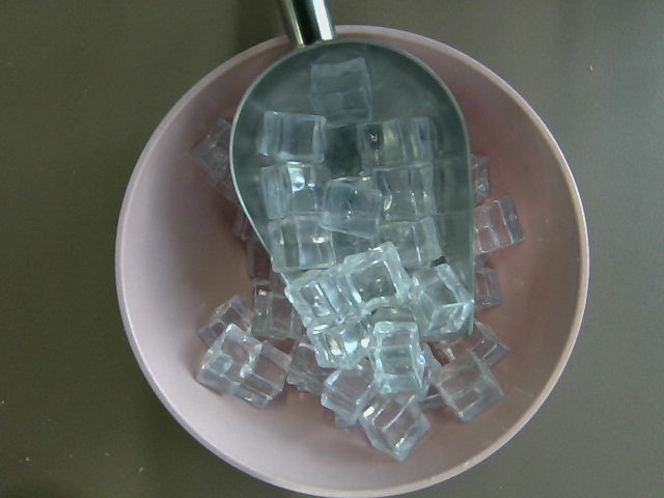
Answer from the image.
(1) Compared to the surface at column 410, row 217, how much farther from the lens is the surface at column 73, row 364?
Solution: 9.0 cm
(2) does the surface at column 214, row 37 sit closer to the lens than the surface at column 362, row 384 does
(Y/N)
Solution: N
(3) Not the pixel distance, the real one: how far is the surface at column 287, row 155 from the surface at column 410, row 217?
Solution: 6.1 cm
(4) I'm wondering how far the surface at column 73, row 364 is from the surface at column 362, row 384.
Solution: 19.7 cm
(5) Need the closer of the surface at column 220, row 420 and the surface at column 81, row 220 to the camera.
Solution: The surface at column 220, row 420
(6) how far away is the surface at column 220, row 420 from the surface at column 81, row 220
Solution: 16.5 cm
